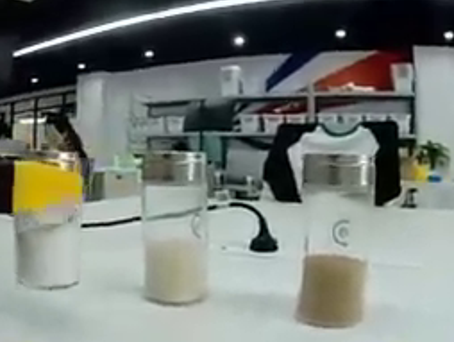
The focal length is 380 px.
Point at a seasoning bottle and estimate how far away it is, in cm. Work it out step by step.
Position in the image: (176, 176)
Edge pixels: (176, 153), (176, 303)
Apparent span = 303 - 153 = 150 px
Physical span ~ 11.9 cm
Distance from the camera = focal length * physical span / apparent span = 380 * 11.9 / 150 = 30.1 cm
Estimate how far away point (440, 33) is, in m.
3.914
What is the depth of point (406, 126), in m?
4.190
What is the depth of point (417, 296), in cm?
28.4
